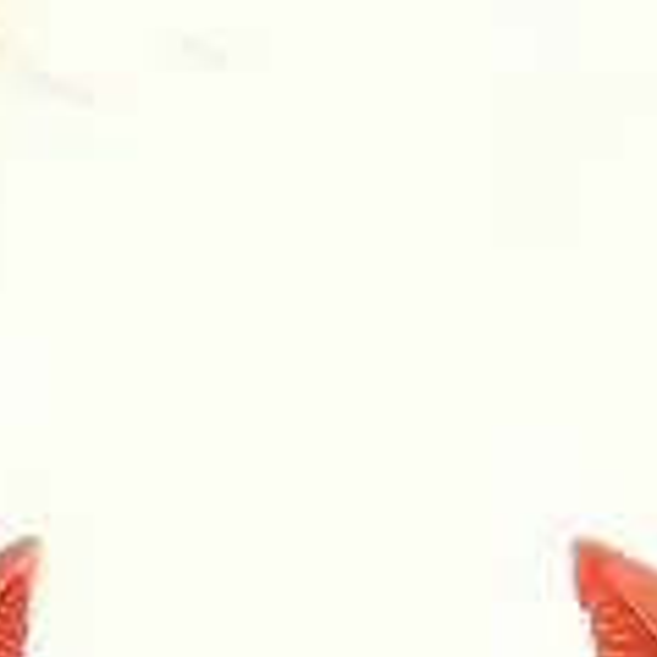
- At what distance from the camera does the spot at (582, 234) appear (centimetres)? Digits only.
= 47.9
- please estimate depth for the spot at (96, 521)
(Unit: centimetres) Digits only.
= 47.5
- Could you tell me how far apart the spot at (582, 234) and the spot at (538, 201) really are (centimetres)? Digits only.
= 2.0
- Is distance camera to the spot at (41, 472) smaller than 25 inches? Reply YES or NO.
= YES
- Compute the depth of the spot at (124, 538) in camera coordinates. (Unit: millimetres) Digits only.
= 473
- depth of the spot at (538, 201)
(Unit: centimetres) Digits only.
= 48.3
